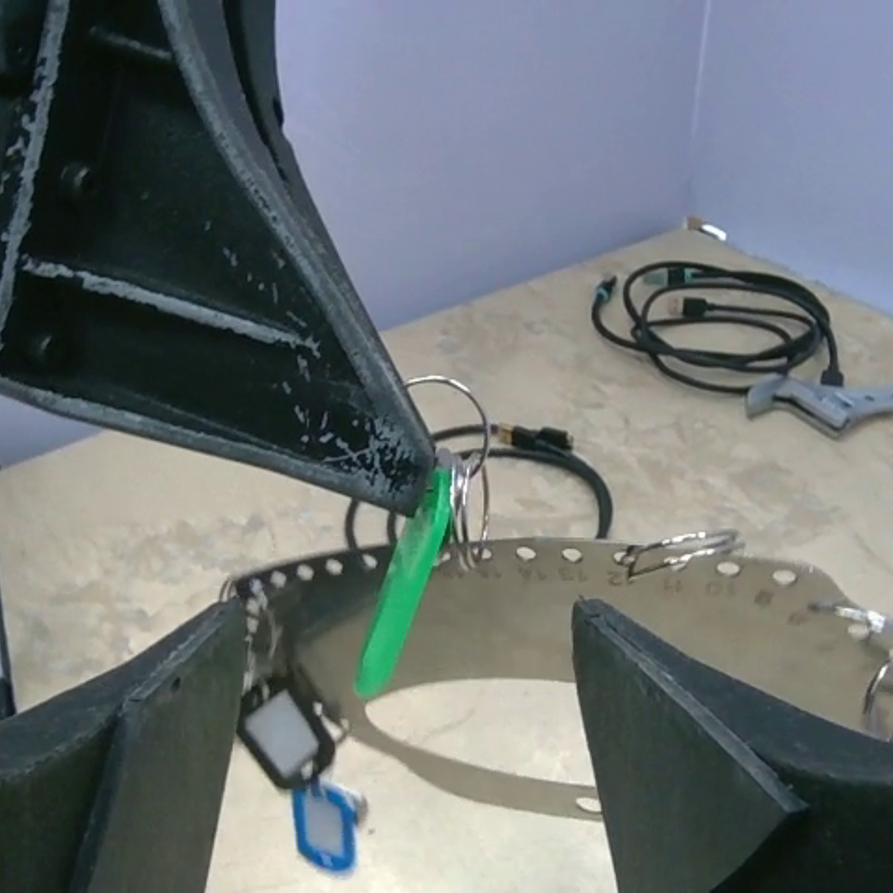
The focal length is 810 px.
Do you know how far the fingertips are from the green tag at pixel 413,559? 0.3 in.
